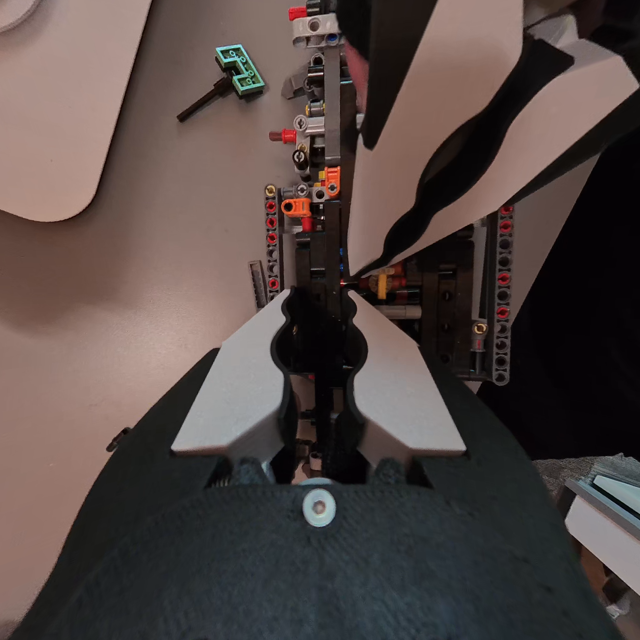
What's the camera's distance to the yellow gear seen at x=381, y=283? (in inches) It's 5.5 inches away.
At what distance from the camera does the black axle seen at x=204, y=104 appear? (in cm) Maybe 15.7 centimeters.
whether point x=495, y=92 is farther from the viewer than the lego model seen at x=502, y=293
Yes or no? no
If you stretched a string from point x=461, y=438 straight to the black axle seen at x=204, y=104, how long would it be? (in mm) About 205 millimeters, straight-line.
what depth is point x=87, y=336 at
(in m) Its depth is about 0.172 meters.
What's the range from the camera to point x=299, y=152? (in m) Point x=299, y=152 sits about 0.141 meters away.
